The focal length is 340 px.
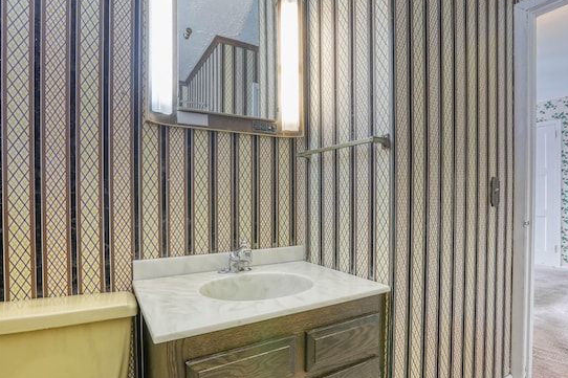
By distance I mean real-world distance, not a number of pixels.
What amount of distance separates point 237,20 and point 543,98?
5.08 metres

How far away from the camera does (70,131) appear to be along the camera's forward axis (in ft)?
3.77

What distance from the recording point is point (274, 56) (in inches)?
61.1

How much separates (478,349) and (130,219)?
5.43 feet

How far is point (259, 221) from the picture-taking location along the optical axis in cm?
150

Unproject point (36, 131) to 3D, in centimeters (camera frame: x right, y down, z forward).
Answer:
(-82, -19, 110)

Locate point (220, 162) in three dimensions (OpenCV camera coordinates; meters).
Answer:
(-0.27, -0.11, 1.41)

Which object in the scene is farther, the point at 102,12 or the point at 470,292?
the point at 470,292

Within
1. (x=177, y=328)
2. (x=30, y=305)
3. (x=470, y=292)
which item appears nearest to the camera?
(x=177, y=328)

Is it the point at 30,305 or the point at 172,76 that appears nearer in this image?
the point at 30,305

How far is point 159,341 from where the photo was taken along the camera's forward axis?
75 centimetres

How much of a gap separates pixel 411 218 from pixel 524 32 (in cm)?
128

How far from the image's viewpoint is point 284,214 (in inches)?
61.8

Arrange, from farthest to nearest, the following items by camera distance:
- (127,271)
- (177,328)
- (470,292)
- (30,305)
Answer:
(470,292) > (127,271) > (30,305) > (177,328)

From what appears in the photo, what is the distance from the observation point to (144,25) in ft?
4.25

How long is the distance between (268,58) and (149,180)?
2.51ft

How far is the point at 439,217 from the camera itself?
4.61ft

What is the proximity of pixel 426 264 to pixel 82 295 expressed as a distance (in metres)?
1.27

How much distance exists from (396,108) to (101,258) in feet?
3.88

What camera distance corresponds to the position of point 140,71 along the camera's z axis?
128 cm

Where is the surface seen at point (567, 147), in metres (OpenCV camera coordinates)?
(3.73, -0.55, 4.52)

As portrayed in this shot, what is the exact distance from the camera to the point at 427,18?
4.50 feet
